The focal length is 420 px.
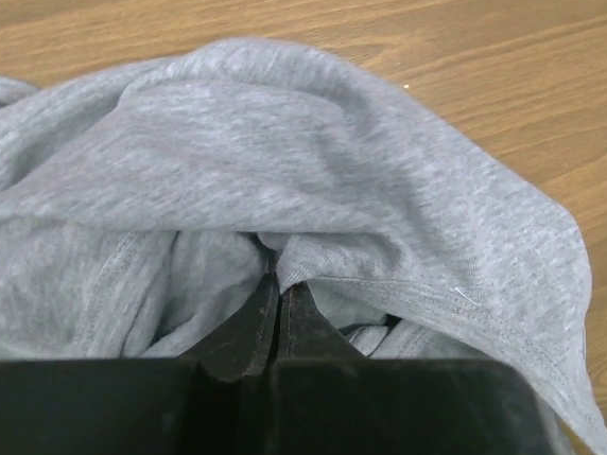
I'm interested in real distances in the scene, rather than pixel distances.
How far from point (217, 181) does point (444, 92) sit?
0.401 feet

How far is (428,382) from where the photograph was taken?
0.108 ft

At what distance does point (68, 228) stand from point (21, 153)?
3.4cm

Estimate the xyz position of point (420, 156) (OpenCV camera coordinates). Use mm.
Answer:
(43, -26, 153)

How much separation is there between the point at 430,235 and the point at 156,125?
10.6cm

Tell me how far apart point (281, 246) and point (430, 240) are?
0.055 metres

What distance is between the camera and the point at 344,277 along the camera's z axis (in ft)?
0.479

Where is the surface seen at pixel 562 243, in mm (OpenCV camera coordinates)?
(104, 6, 166)

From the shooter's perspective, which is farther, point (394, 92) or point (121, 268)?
point (394, 92)

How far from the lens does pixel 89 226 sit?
0.138 m

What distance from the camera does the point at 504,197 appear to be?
165 millimetres

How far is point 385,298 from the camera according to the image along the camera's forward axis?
0.490 ft

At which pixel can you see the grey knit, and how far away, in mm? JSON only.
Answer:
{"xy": [277, 158], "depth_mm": 154}

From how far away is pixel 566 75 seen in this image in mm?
210

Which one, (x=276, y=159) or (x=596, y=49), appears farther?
(x=596, y=49)

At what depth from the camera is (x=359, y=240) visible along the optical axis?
0.150 meters

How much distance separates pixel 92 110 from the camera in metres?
0.153
